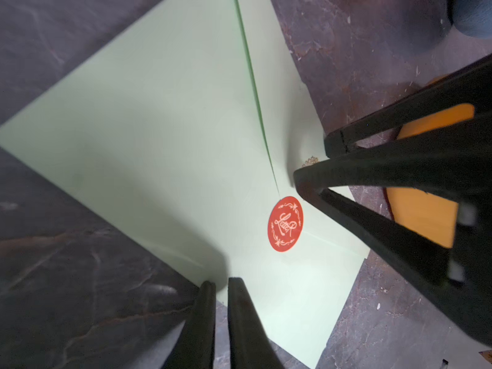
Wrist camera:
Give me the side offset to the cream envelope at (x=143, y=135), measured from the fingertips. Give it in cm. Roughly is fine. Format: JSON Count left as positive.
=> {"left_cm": 3}
